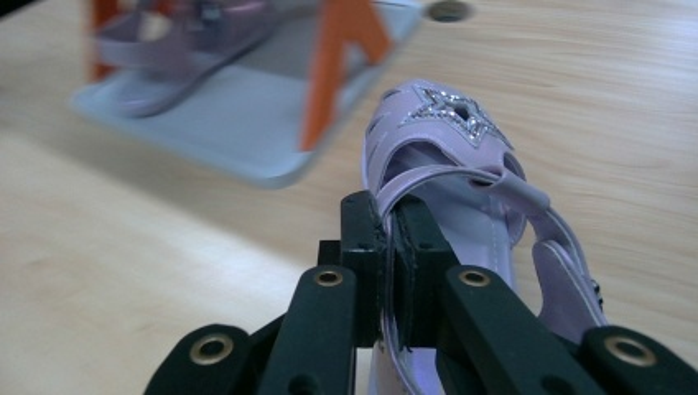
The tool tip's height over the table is 9 cm.
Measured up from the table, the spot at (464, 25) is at 0 cm.
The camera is 18 cm above the table.
